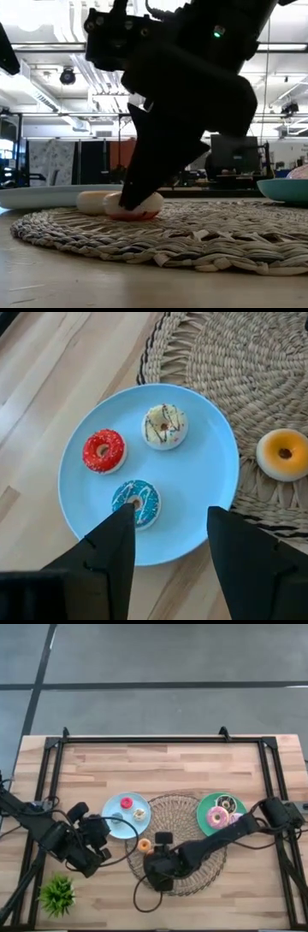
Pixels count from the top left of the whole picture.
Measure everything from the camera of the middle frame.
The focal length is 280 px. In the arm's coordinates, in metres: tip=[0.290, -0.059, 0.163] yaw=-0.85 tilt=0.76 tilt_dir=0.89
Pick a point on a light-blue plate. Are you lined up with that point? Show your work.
Light-blue plate: pixel (188, 502)
Spot straight below the gripper: (187, 554)
Gap right in the image ≈ 0.002 m
Gap up in the image ≈ 0.051 m
Image right, in the arm's axes = (cos(yaw), sin(yaw)) = (cos(-0.85), sin(-0.85)) = (0.660, -0.751)
Image up, in the arm's axes = (-sin(yaw), cos(yaw)) = (0.751, 0.660)
Move = gap right * image right + gap up * image up = 0.002 * (0.660, -0.751) + 0.051 * (0.751, 0.660) = (0.040, 0.032) m
Goal = tip + move = (0.290, -0.059) + (0.040, 0.032) = (0.330, -0.027) m
Length of the move = sqrt(0.040^2 + 0.032^2) = 0.051 m
Lined up (within 0.02 m)? 0.051 >= 0.02, so no
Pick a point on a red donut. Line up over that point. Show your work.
Red donut: pixel (103, 451)
Spot straight below the gripper: (187, 554)
Gap right in the image ≈ -0.087 m
Gap up in the image ≈ 0.111 m
Image right, in the arm's axes = (cos(yaw), sin(yaw)) = (cos(-0.85), sin(-0.85)) = (0.660, -0.751)
Image up, in the arm's axes = (-sin(yaw), cos(yaw)) = (0.751, 0.660)
Move = gap right * image right + gap up * image up = -0.087 * (0.660, -0.751) + 0.111 * (0.751, 0.660) = (0.026, 0.139) m
Goal = tip + move = (0.290, -0.059) + (0.026, 0.139) = (0.316, 0.080) m
Length of the move = sqrt(0.026^2 + 0.139^2) = 0.141 m
Lined up before the move (within 0.02 m)? 0.141 >= 0.02, so no
